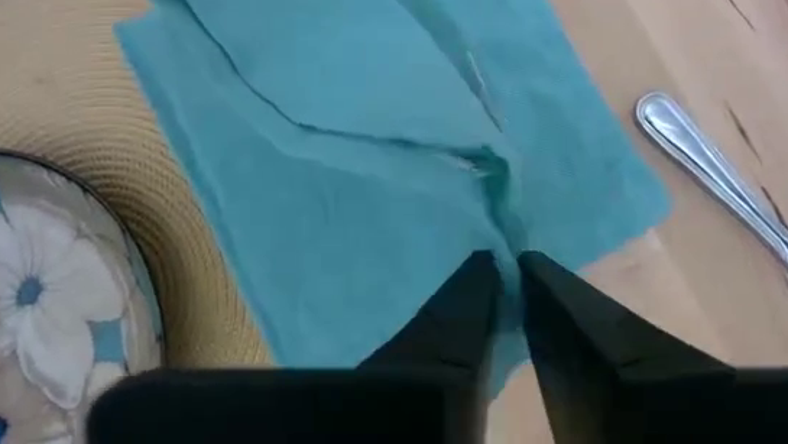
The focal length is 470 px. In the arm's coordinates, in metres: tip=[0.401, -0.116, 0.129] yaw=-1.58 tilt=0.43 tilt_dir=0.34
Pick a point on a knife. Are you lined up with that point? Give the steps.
Knife: pixel (749, 222)
Going straight down, the gripper lands at: (521, 236)
Error right in the picture: about 0.110 m
Error up in the picture: about 0.008 m
Picture right, in the arm's axes = (cos(yaw), sin(yaw)) = (cos(-1.58), sin(-1.58)) = (-0.009, -1.000)
Picture up, in the arm's axes = (-sin(yaw), cos(yaw)) = (1.000, -0.009)
Move = error right * picture right + error up * picture up = 0.110 * (-0.009, -1.000) + 0.008 * (1.000, -0.009) = (0.007, -0.110) m
New position = tip + move = (0.401, -0.116) + (0.007, -0.110) = (0.408, -0.226) m
Distance to move = sqrt(0.007^2 + (-0.110)^2) = 0.110 m
Lined up (within 0.02 m)? 0.110 >= 0.02, so no
